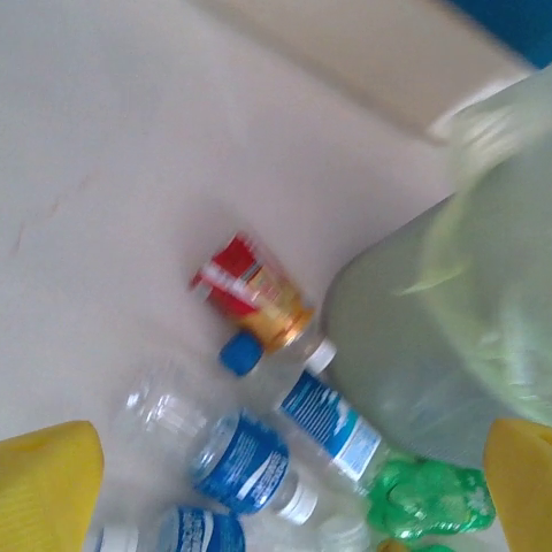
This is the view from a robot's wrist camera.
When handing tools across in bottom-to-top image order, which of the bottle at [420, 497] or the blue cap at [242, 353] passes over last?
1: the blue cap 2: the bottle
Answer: 1
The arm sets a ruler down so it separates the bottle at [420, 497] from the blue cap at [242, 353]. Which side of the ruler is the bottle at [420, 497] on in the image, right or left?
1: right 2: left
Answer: 1
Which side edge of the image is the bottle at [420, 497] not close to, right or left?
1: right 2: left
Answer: 2
